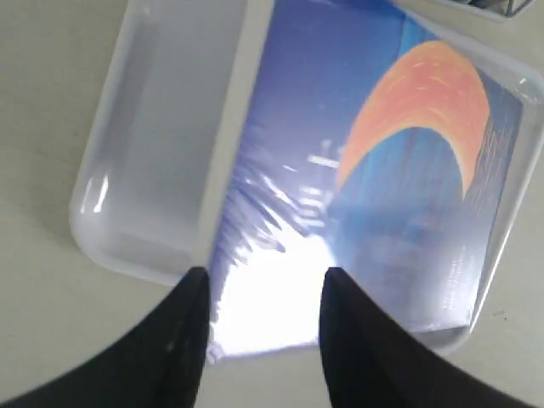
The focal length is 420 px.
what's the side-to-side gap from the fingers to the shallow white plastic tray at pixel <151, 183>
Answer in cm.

6.6 cm to the left.

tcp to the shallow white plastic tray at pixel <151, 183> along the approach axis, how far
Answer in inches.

About 4.9 in.

